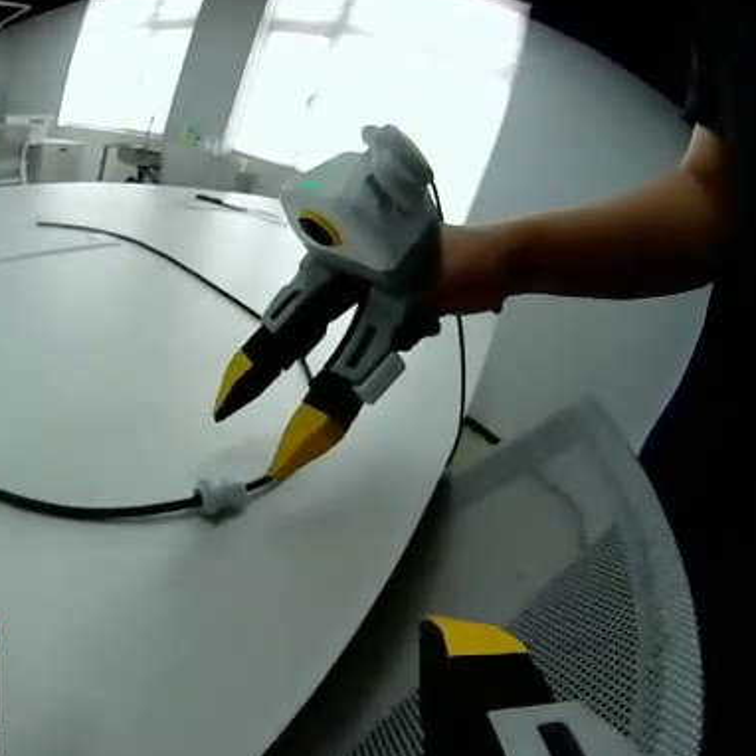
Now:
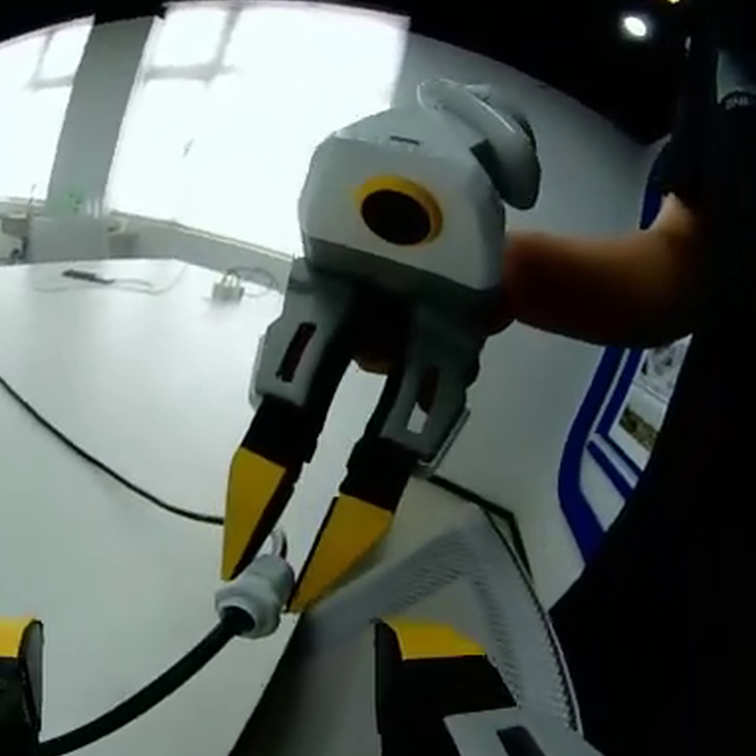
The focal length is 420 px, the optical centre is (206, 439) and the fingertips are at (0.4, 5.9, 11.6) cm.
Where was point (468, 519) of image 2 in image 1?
[582, 400]
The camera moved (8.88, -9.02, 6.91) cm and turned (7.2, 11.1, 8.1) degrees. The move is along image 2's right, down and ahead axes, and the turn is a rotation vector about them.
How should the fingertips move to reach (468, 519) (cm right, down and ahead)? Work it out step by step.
Same point in image 1: (582, 400)
Lens distortion: too large to triangulate
Depth by eye ≈ 23.4 cm
Right of the camera ≈ 17.2 cm
Down from the camera ≈ 5.3 cm
Offset = (right, down, depth) - fingertips = (17.2, 5.3, 23.4) - (0.4, 5.9, 11.6) = (16.8, -0.6, 11.8) cm
Between the fingers? no
